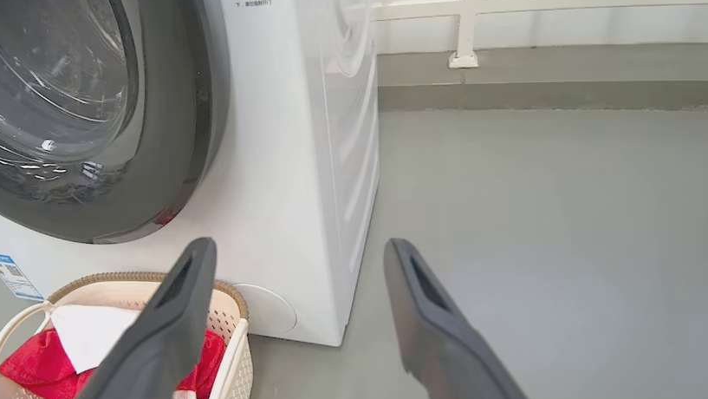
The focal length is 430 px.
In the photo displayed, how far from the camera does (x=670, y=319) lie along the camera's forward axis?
626mm

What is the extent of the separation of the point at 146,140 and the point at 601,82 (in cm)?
107.9

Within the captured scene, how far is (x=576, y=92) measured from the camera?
3.679 feet

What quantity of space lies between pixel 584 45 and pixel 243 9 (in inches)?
48.21

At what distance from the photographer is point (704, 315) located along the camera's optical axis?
629 mm

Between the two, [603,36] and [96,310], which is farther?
[603,36]

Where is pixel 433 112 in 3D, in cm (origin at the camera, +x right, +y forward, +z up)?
(20.8, 120.6, 23.4)

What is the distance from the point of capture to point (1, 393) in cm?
41.6

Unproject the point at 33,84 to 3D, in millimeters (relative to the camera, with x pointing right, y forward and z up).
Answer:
(-381, 455, 139)

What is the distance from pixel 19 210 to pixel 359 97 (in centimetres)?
46.6

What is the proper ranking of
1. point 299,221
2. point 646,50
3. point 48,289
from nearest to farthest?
1. point 299,221
2. point 48,289
3. point 646,50

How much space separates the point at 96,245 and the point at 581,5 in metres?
1.229

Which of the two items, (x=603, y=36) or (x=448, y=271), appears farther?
(x=603, y=36)

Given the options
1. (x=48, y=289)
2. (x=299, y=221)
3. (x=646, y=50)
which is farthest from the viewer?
(x=646, y=50)

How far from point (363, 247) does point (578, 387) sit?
1.153ft

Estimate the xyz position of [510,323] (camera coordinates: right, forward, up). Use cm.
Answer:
(21.8, 63.2, -17.6)

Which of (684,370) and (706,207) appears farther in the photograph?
(706,207)

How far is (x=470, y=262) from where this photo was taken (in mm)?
736

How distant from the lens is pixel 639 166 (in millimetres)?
931

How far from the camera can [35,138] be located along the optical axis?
46.3cm

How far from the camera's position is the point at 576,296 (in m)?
0.667

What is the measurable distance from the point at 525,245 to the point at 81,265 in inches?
28.05

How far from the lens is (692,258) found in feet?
2.357
